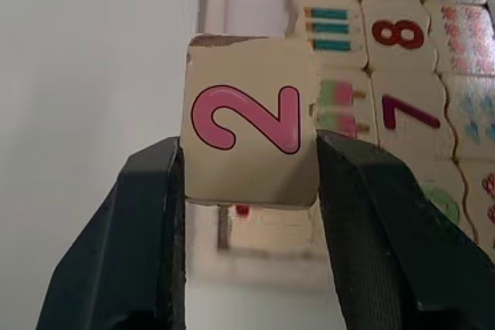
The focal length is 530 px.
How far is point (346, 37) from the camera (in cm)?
21.0
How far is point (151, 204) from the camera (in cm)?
7.3
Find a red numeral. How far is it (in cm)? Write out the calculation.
Pixel: (402, 27)
Edges: (373, 35), (423, 35)
Apparent span = 423 - 373 = 50 px
True span ~ 2.1 cm
Depth = focal length * true span / apparent span = 530 * 2.1 / 50 = 22.3 cm
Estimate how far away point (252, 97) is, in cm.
10.3
